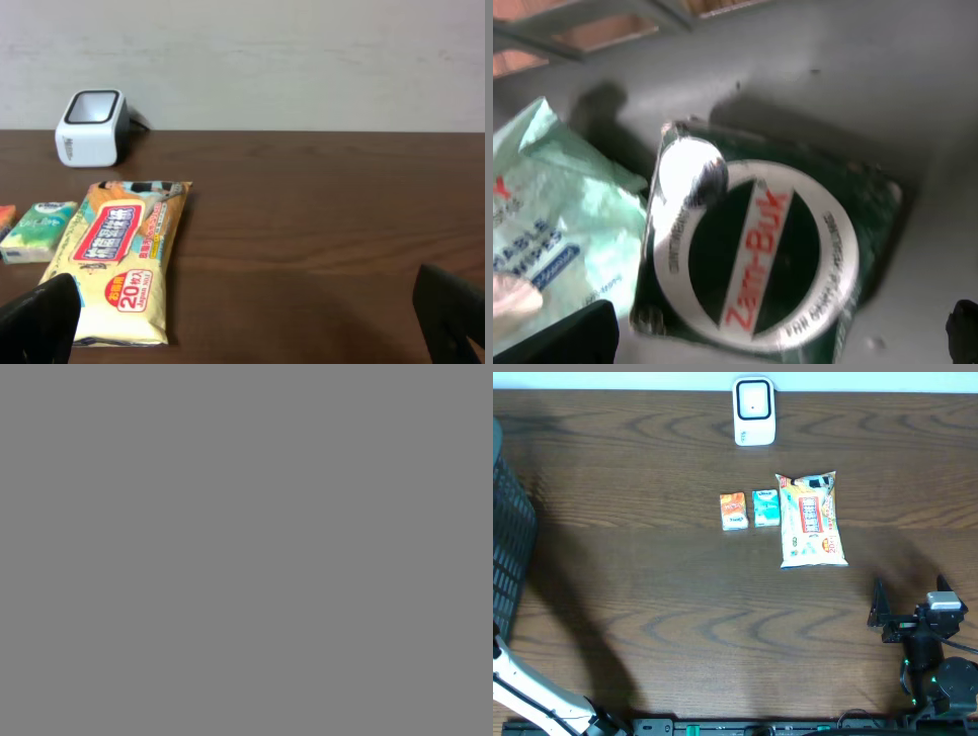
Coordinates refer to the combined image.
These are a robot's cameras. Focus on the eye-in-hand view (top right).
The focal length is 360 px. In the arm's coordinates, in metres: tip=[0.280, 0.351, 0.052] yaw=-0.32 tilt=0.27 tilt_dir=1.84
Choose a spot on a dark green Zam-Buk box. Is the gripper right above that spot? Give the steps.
Dark green Zam-Buk box: at (771, 250)
Spot straight below the gripper: (778, 312)
Error right in the image ≈ -0.002 m
Error up in the image ≈ 0.019 m
Image right, in the arm's axes = (cos(yaw), sin(yaw)) = (cos(-0.32), sin(-0.32)) = (0.949, -0.315)
Image up, in the arm's axes = (-sin(yaw), cos(yaw)) = (0.315, 0.949)
Move = error right × image right + error up × image up = -0.002 × (0.949, -0.315) + 0.019 × (0.315, 0.949) = (0.004, 0.019) m
New position = tip + move = (0.280, 0.351) + (0.004, 0.019) = (0.284, 0.370) m
Distance to move = √(0.004² + 0.019²) = 0.019 m
Lined up (within 0.02 m)? 0.019 < 0.02, so yes
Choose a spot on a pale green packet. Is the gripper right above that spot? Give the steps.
Pale green packet: at (520, 262)
Spot straight below the gripper: (778, 312)
Error right in the image ≈ -0.077 m
Error up in the image ≈ 0.011 m
Image right, in the arm's axes = (cos(yaw), sin(yaw)) = (cos(-0.32), sin(-0.32)) = (0.949, -0.315)
Image up, in the arm's axes = (-sin(yaw), cos(yaw)) = (0.315, 0.949)
Move = error right × image right + error up × image up = -0.077 × (0.949, -0.315) + 0.011 × (0.315, 0.949) = (-0.070, 0.035) m
New position = tip + move = (0.280, 0.351) + (-0.070, 0.035) = (0.210, 0.386) m
Distance to move = √((-0.070)² + 0.035²) = 0.078 m
Lined up (within 0.02 m)? 0.078 ≥ 0.02, so no
